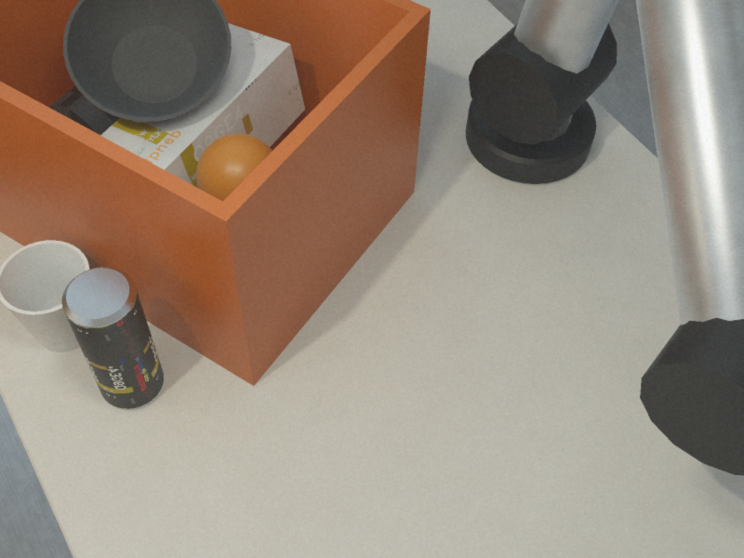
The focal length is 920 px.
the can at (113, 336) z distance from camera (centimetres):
66.7
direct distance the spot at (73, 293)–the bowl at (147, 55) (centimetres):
21.9
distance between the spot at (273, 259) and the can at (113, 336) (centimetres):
12.9
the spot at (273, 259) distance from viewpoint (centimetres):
68.8
